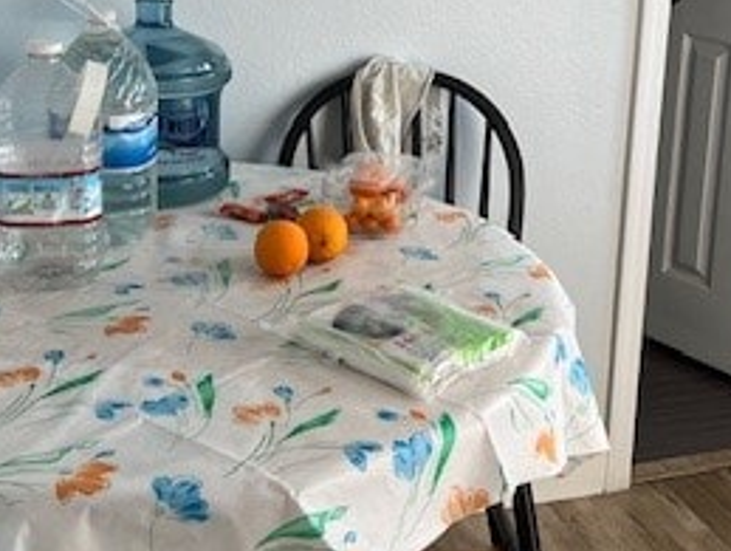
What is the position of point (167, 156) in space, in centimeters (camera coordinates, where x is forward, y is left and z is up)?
(196, 29, 17)

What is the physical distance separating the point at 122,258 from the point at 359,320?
1.28ft

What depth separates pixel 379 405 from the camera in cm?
132

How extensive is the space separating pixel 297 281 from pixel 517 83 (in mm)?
911

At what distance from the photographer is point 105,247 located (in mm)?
1714

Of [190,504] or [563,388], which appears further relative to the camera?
[563,388]

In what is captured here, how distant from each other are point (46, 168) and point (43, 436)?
1.36ft

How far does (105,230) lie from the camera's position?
68.9 inches

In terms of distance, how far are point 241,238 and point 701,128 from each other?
1.74m

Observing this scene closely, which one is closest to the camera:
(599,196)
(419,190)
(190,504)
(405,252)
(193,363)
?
(190,504)

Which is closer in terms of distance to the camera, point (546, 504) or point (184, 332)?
point (184, 332)

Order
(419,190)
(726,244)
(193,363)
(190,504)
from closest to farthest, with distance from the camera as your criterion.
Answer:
(190,504) → (193,363) → (419,190) → (726,244)

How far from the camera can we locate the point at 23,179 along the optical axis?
1577 mm

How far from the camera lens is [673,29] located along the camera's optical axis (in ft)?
10.4

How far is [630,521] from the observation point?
2659 mm

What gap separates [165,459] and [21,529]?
0.13 meters

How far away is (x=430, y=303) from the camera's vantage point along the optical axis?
1.49 metres

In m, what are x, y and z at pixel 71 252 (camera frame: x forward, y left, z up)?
(1.66, 0.36, 0.03)

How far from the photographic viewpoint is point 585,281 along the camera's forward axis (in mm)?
2574

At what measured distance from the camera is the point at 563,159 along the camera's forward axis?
2.47 meters

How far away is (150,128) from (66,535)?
2.35ft

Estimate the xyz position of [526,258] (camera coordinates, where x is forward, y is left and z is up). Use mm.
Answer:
(1711, -207, 22)
